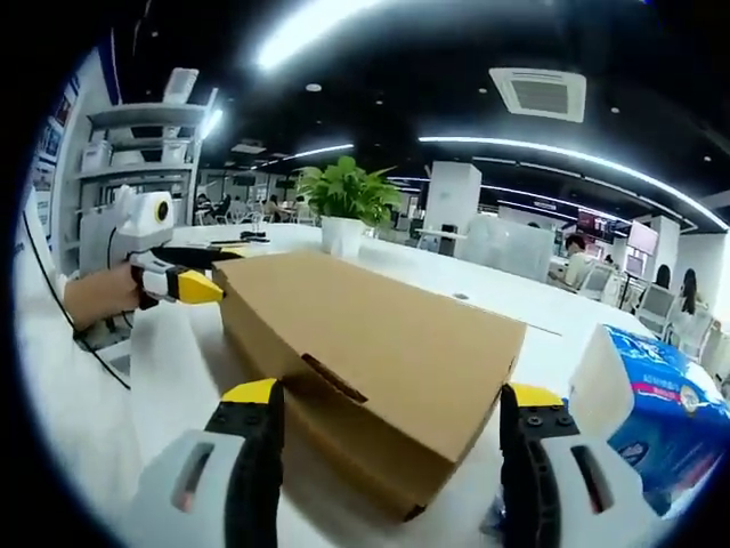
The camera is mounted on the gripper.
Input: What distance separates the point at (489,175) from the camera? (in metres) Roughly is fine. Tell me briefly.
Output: 5.1 metres, roughly.
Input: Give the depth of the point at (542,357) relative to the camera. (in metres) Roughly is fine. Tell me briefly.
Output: Estimated at 0.3 metres.
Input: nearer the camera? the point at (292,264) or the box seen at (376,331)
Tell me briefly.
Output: That's the box seen at (376,331).
